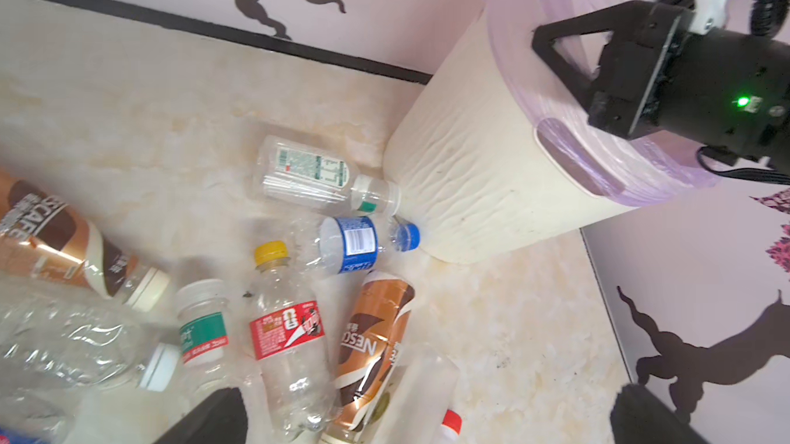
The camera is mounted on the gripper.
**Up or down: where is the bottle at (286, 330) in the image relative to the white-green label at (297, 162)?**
Down

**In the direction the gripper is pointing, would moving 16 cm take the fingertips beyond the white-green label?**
No

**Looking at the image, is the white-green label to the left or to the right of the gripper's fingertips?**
Left

